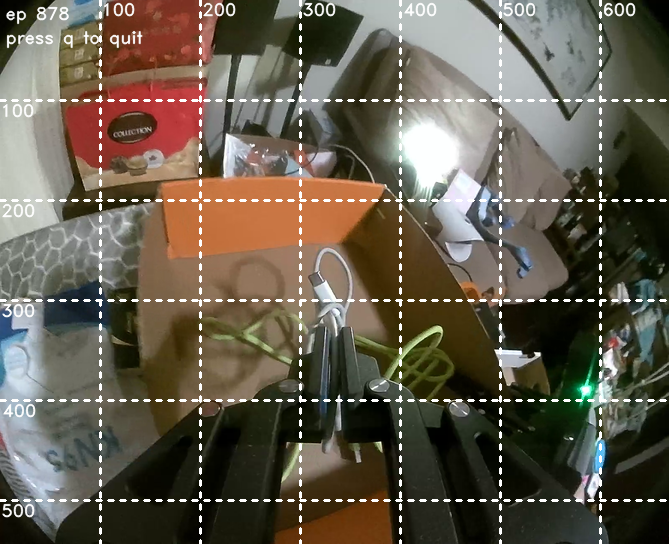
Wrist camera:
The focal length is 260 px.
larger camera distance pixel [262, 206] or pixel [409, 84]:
pixel [409, 84]
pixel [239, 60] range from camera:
52 cm
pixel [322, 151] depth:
73 cm
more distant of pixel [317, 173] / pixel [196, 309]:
pixel [317, 173]
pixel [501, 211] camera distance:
105 cm
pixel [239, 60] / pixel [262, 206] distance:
64 cm
